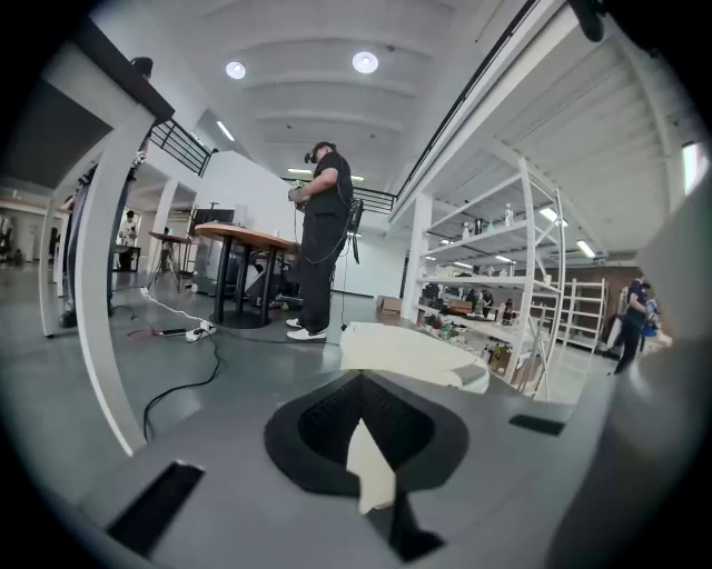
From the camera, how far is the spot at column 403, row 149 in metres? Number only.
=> 4.73
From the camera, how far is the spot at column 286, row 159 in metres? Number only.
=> 6.17
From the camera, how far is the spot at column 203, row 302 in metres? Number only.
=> 1.54
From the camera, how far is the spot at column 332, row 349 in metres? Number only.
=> 1.18
